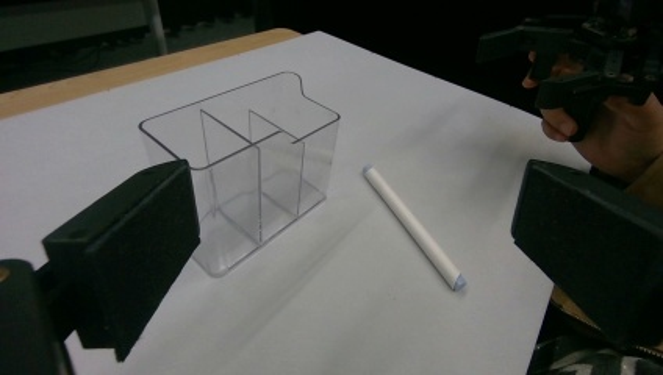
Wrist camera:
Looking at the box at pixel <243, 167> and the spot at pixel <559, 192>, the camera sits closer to the spot at pixel <559, 192>.
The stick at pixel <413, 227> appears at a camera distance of 29.2 centimeters.
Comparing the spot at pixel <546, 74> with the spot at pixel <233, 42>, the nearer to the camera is the spot at pixel <546, 74>.
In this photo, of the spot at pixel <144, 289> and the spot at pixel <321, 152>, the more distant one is the spot at pixel <321, 152>.
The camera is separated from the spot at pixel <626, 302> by 6.5 centimeters.
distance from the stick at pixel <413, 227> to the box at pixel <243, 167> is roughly 15.9 centimeters
